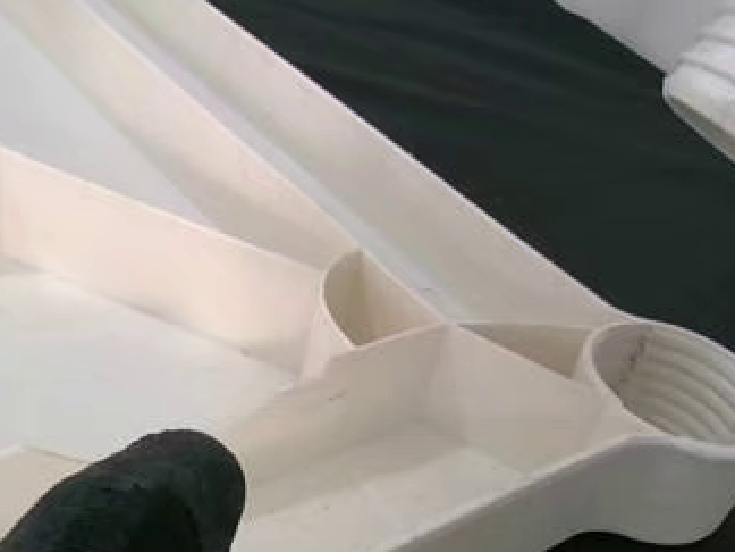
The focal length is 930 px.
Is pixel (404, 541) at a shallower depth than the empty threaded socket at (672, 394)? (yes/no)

yes

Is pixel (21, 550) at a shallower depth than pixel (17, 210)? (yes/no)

yes

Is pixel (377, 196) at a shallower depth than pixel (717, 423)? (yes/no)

no

